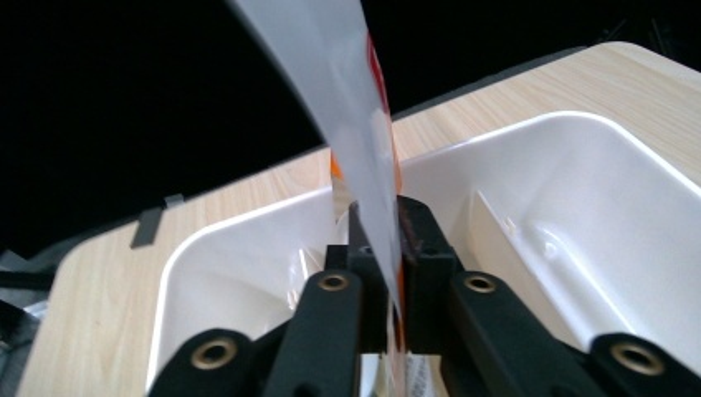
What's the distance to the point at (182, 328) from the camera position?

17.0 cm

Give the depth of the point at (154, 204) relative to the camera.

115.1 cm

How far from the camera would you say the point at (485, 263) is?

22.3 cm

